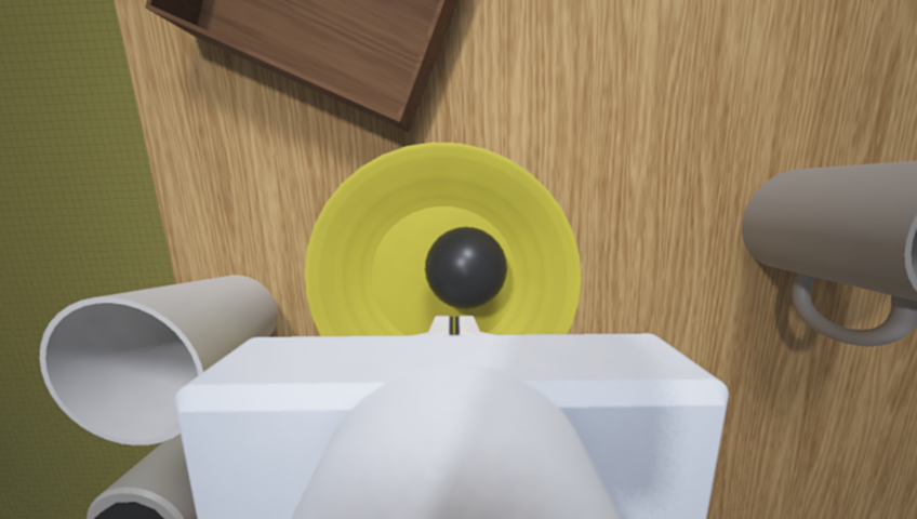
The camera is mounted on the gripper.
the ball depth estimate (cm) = 19.8
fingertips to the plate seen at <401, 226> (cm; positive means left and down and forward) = [+4.0, -3.8, +10.6]
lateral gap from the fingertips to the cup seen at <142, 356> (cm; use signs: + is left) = +20.8
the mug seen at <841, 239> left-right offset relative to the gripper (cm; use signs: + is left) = -22.0
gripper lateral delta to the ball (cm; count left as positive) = -0.7
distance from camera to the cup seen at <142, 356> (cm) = 21.9
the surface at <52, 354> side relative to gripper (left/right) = left
